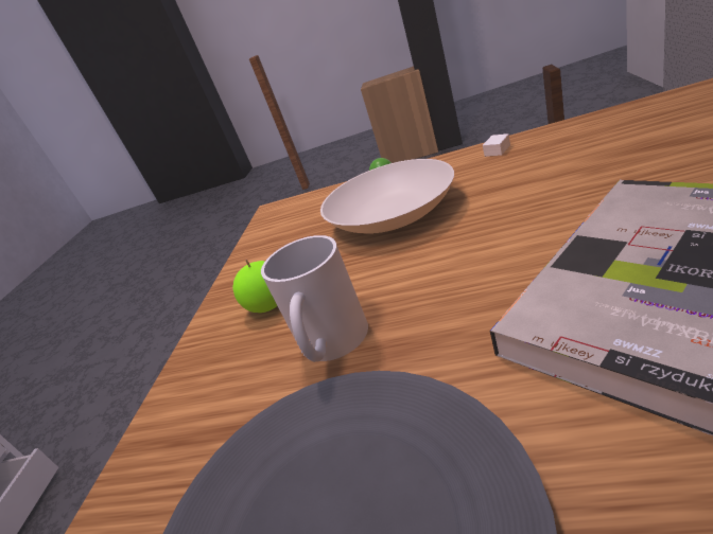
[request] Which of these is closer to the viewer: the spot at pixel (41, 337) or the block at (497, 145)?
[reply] the block at (497, 145)
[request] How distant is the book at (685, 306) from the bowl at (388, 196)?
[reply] 42.8 cm
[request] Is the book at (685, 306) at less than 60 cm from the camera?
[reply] yes
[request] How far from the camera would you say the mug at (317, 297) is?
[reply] 38.4 cm
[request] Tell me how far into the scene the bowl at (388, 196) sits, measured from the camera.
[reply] 67.7 cm
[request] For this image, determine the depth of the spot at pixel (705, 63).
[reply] 126.4 cm
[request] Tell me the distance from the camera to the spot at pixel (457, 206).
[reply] 59.4 cm
